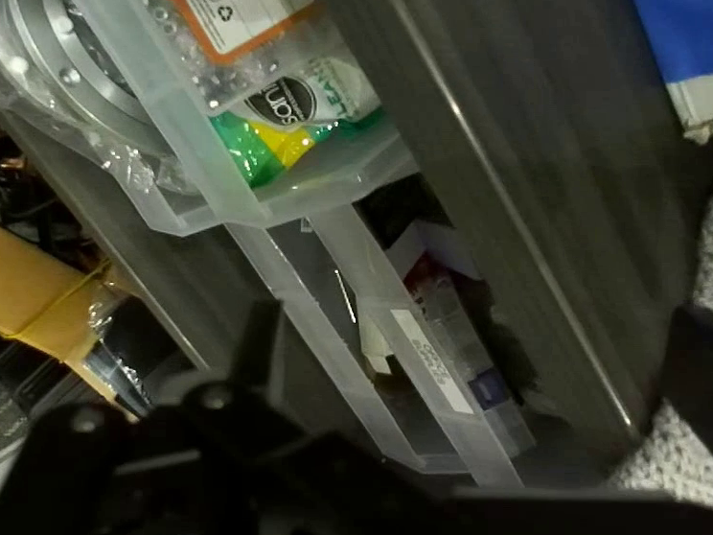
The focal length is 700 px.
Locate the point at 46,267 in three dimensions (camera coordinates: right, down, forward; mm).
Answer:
(-329, 0, 744)

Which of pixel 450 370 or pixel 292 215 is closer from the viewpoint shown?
pixel 292 215

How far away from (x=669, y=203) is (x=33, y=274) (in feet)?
2.16

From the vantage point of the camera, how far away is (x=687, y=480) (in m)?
0.24

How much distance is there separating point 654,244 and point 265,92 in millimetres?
223

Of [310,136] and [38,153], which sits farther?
[38,153]

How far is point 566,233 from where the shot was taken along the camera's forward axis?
0.21 meters

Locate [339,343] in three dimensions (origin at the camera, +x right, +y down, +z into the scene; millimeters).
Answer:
(-13, 60, 557)

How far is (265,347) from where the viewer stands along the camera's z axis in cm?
13.2

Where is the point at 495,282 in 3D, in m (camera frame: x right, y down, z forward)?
(0.044, 0.005, 0.225)

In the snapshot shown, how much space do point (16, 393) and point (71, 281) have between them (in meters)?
0.54

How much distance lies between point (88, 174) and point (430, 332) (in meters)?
0.26

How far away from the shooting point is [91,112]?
411 millimetres

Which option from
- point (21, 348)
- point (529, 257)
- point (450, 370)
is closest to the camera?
point (529, 257)

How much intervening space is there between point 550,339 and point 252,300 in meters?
0.37

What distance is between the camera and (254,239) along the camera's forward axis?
52.9 cm

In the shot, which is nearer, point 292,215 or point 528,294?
point 528,294

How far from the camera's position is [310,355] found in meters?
0.60

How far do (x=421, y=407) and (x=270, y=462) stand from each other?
19.58 inches

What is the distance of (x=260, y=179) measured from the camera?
1.276ft

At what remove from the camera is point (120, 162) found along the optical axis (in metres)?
0.46

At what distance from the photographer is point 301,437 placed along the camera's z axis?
0.320 feet

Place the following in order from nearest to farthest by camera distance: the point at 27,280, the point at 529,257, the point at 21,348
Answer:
1. the point at 529,257
2. the point at 27,280
3. the point at 21,348
